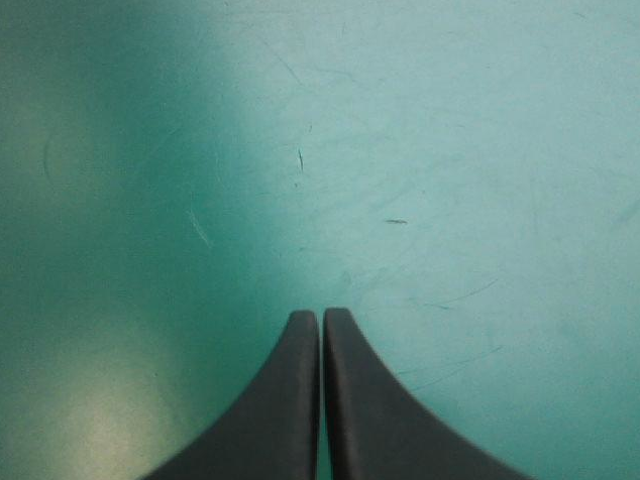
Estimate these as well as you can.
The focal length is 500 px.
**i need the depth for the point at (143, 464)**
approximately 0.199 metres

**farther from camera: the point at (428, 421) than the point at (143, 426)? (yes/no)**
no

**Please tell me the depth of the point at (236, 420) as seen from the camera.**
approximately 0.075 metres

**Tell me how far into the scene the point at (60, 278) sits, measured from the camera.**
approximately 0.213 metres

